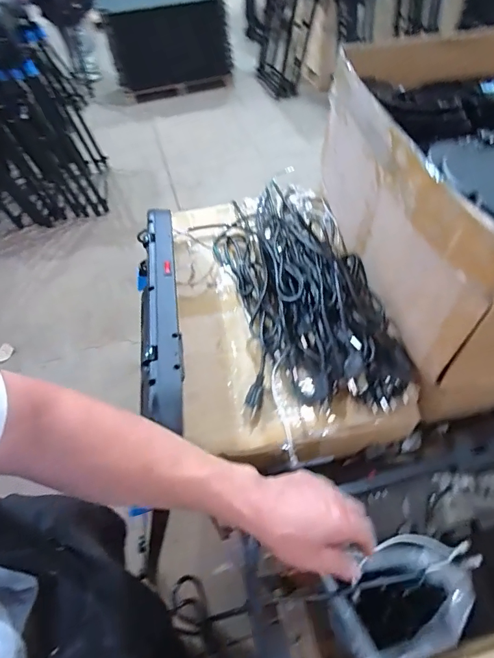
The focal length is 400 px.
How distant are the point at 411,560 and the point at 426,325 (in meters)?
0.319

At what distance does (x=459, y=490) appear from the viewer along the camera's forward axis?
0.613m

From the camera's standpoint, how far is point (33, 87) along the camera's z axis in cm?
192.2

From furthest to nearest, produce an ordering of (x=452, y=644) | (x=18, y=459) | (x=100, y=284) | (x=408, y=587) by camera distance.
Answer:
(x=100, y=284) > (x=408, y=587) > (x=452, y=644) > (x=18, y=459)

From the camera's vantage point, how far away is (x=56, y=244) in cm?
224.0

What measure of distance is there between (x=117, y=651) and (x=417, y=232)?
67.8cm

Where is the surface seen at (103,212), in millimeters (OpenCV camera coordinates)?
(-872, -717, 2363)

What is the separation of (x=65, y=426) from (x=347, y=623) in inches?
17.92

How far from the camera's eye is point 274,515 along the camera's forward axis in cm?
43.5

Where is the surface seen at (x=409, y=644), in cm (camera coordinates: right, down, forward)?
(20.8, 40.2, 56.4)

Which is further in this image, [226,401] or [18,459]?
[226,401]

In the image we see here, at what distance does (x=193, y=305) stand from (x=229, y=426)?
0.784 ft

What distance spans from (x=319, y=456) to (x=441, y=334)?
0.854 feet

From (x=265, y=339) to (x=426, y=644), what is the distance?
1.451ft

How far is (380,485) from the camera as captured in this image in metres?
0.589

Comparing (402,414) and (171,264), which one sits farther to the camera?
(171,264)

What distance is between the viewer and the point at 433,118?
0.637 m

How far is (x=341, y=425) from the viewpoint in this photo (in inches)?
23.25

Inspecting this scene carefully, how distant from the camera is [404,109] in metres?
0.642

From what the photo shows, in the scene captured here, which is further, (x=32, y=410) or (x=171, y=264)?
(x=171, y=264)

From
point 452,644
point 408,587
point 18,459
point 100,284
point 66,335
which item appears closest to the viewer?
point 18,459

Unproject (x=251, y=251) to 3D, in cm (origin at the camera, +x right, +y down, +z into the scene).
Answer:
(0.9, -16.2, 81.5)

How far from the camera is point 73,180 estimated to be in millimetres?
2433
